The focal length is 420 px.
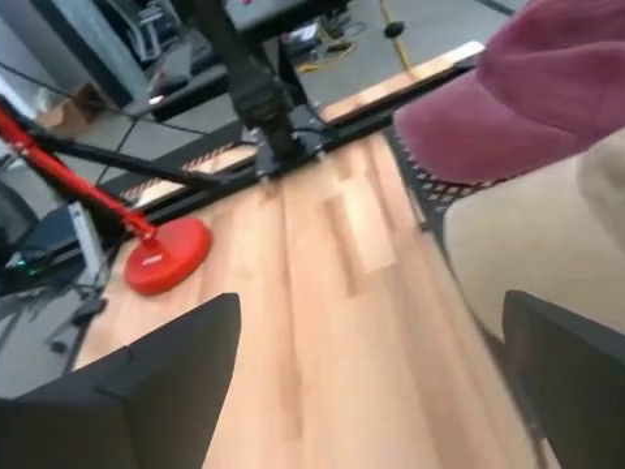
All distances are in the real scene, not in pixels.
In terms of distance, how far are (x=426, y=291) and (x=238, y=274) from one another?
271 mm

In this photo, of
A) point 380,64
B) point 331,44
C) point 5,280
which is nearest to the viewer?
point 5,280

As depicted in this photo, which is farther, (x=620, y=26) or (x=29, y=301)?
(x=29, y=301)

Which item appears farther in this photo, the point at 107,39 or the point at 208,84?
the point at 107,39

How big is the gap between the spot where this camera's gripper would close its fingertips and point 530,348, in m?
0.037

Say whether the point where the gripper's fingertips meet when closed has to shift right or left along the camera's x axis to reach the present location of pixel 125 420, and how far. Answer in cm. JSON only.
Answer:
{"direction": "left", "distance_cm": 4.2}

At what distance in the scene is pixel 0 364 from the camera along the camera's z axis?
2263 millimetres

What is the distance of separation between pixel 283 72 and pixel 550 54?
1466 mm

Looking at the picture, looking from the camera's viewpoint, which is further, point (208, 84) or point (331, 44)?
point (331, 44)

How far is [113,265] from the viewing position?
763 millimetres

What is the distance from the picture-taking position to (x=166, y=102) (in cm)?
121.3

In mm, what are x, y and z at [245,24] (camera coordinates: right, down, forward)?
(-176, -557, 1127)

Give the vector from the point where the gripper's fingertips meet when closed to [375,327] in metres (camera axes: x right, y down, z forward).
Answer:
(0.050, 0.077, 0.326)

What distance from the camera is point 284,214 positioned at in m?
0.654

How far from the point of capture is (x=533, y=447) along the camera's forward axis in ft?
0.980

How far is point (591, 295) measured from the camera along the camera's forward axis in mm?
188

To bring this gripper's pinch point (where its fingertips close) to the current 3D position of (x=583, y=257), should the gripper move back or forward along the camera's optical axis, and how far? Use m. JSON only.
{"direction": "forward", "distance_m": 0.086}

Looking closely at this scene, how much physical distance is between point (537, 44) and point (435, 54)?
3.051 meters

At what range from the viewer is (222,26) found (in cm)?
60.8

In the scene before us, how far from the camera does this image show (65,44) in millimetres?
5004

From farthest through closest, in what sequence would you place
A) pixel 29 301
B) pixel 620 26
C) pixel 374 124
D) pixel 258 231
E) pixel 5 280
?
pixel 29 301 → pixel 5 280 → pixel 374 124 → pixel 258 231 → pixel 620 26

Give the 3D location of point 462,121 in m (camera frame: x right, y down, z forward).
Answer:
(0.117, -0.087, 0.321)

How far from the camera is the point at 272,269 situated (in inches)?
22.52

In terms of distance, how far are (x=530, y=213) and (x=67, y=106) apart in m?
6.377

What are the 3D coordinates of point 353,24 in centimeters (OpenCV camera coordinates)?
(41.9, -212.1, 423.9)

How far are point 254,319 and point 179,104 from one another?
2.966 feet

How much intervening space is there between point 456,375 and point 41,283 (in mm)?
820
